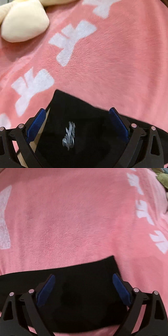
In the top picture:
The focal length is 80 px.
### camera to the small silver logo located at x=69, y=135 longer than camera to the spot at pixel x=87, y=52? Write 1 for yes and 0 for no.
0

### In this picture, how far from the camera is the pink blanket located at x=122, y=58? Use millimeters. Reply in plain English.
Somewhere near 131 mm.

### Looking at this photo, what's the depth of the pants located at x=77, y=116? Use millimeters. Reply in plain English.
Roughly 123 mm from the viewpoint.

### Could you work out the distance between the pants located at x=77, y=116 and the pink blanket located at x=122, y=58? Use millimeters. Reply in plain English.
It's about 130 mm.

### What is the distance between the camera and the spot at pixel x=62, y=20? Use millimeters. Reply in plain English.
143 mm from the camera.

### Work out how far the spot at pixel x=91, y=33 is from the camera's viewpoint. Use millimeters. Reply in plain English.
Maybe 136 mm.

